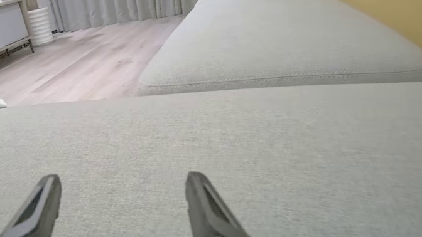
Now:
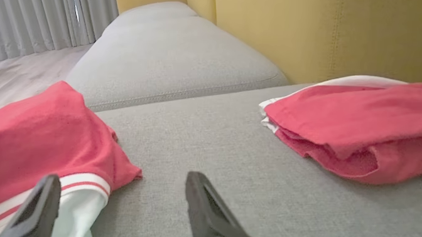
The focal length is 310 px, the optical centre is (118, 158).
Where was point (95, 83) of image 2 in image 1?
[196, 58]
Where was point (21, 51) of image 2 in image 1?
[105, 20]
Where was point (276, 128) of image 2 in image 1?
out of view
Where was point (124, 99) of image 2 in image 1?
[230, 79]
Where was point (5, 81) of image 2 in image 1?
[87, 50]
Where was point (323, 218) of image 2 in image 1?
out of view
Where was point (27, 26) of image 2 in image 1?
out of view
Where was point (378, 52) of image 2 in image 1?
out of view
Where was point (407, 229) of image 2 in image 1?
out of view
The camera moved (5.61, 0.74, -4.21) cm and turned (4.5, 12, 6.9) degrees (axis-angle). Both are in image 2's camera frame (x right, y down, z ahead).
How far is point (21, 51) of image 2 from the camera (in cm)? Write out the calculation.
Match in image 1: (105, 20)
Lens distortion: small
With the camera's turn undone = (105, 20) rotated by (-4.5, -12, -6.9) degrees = (25, 50)
Parallax in x = 25 - 21 = 4 px, too small to triangulate
Depth by eye ≈ 381.0 cm
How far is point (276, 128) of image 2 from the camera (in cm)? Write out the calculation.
Match in image 1: out of view, so can't triangulate
Depth by eye ≈ 32.9 cm
